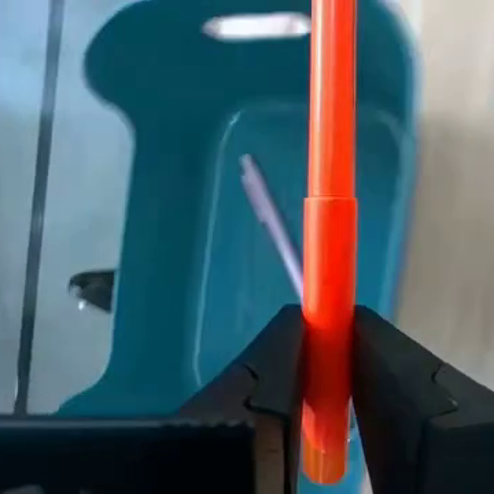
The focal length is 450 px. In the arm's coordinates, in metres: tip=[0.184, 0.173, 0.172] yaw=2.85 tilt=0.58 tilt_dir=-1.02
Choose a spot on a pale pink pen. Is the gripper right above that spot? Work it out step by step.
Pale pink pen: pixel (271, 228)
Where the gripper would land: (333, 327)
Error right in the picture ≈ -0.118 m
Error up in the picture ≈ 0.041 m
Picture right, in the arm's axes = (cos(yaw), sin(yaw)) = (cos(2.85), sin(2.85)) = (-0.958, 0.287)
Picture up, in the arm's axes = (-sin(yaw), cos(yaw)) = (-0.287, -0.958)
Move = error right · picture right + error up · picture up = -0.118 · (-0.958, 0.287) + 0.041 · (-0.287, -0.958) = (0.101, -0.073) m
Goal = tip + move = (0.184, 0.173) + (0.101, -0.073) = (0.285, 0.100) m
Distance to move = √(0.101² + (-0.073)²) = 0.125 m
Lined up (within 0.02 m)? 0.125 ≥ 0.02, so no
